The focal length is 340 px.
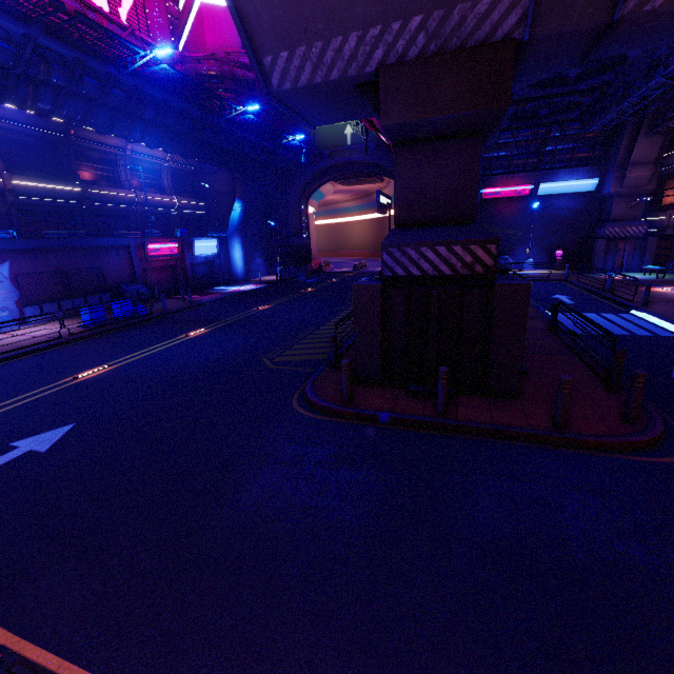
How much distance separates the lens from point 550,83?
19656 millimetres

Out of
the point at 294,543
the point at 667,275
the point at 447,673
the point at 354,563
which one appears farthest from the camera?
the point at 667,275

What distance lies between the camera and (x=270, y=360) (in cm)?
1189

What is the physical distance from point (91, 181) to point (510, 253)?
38.6 meters

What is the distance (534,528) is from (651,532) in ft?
4.90

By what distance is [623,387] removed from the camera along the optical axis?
8.25 m

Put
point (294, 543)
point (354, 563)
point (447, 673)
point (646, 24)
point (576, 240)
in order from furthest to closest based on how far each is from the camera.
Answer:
point (576, 240), point (646, 24), point (294, 543), point (354, 563), point (447, 673)

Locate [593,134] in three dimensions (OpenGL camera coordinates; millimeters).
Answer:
(21128, 16703, -27766)

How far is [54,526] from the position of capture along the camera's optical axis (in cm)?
514

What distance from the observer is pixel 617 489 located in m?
5.32

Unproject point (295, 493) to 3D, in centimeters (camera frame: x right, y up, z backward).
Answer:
(-69, -258, -557)

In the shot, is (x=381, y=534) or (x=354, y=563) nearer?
(x=354, y=563)

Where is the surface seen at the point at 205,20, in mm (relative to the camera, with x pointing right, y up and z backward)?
(-13423, 32398, -34500)

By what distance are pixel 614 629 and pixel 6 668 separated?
5.23 metres

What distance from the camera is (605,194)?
1131 inches

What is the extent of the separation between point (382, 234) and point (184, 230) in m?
40.8

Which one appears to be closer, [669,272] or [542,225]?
[669,272]

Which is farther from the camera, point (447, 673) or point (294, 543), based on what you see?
point (294, 543)

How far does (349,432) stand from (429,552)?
308cm

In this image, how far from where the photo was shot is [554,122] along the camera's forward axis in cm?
2773

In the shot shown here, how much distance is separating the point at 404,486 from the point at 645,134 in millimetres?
33478

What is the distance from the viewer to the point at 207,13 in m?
34.4

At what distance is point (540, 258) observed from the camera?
33.1m
